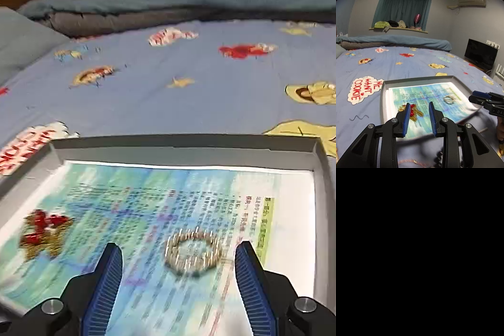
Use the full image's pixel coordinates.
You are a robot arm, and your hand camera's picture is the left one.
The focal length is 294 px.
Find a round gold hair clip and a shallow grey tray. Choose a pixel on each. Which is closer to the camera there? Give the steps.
Round gold hair clip: pixel (193, 253), depth ≈ 20.1 cm
Shallow grey tray: pixel (327, 210), depth ≈ 17.0 cm
Comparison: 17.0 < 20.1
Answer: shallow grey tray
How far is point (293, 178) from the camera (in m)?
0.23
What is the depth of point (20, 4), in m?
1.30
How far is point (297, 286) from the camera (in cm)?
16.0
